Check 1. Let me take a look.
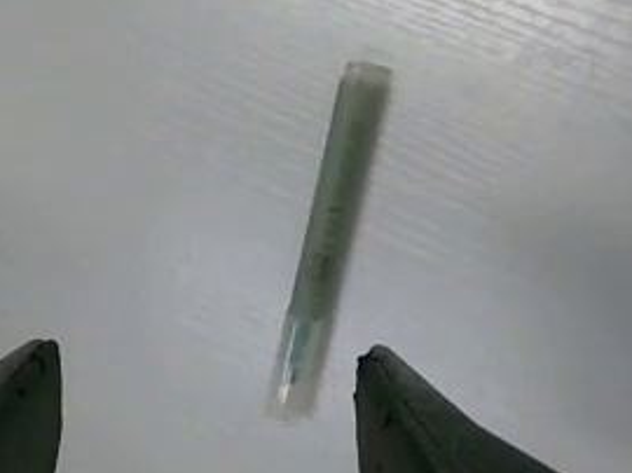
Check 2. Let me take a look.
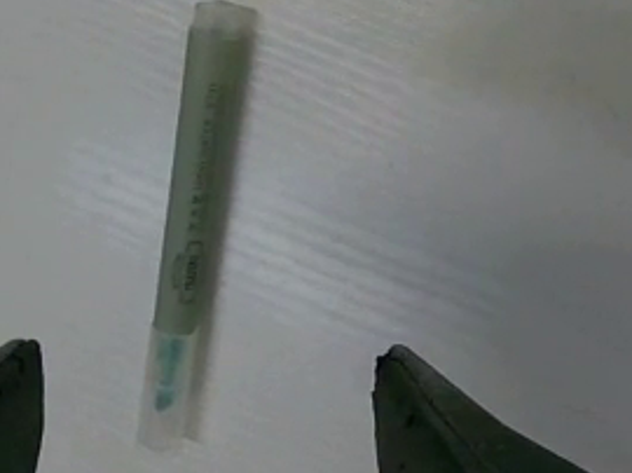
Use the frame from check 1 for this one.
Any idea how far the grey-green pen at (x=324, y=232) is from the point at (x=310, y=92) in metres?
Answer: Roughly 0.043 m.
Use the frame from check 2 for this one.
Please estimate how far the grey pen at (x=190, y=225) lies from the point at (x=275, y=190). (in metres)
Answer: Close to 0.023 m.
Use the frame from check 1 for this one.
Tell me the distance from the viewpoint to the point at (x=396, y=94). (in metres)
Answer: 0.271 m or so.
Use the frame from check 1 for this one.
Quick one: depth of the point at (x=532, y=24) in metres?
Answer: 0.251 m, roughly.
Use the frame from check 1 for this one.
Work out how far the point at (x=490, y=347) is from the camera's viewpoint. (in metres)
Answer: It's roughly 0.275 m from the lens.
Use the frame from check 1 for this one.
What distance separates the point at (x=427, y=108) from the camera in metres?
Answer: About 0.268 m.
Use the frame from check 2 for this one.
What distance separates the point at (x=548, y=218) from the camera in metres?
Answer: It's about 0.194 m away.
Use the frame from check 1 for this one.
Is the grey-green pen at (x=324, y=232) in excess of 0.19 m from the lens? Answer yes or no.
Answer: yes
